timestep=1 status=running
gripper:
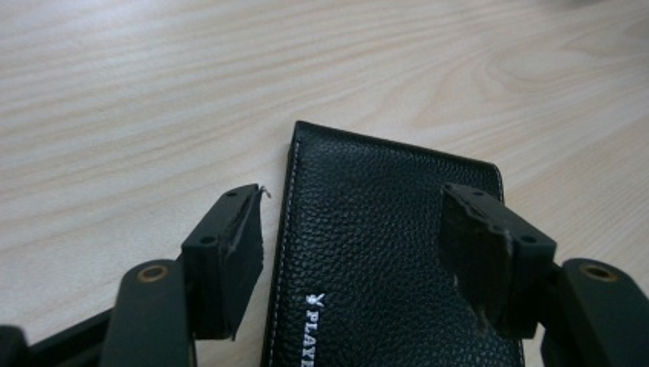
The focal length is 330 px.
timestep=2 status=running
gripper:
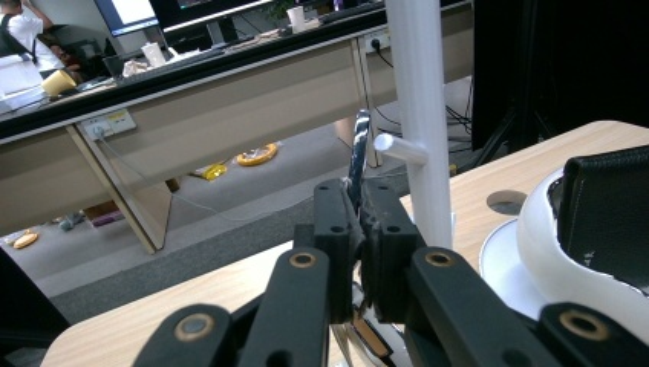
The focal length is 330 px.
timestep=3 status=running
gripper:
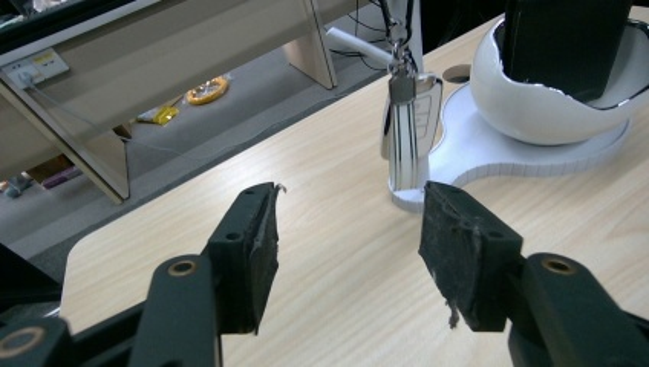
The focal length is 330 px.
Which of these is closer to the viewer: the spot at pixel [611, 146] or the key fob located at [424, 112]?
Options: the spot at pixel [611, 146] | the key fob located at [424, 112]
the key fob located at [424, 112]
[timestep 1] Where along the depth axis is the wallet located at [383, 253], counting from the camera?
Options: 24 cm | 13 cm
13 cm
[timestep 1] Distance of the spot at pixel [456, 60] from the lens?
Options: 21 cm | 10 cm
21 cm
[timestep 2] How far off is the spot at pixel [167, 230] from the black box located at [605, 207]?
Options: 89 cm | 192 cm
192 cm
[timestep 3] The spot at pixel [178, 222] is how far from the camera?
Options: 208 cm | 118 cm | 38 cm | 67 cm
38 cm
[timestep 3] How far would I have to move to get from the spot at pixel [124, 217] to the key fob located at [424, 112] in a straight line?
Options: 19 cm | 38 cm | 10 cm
38 cm
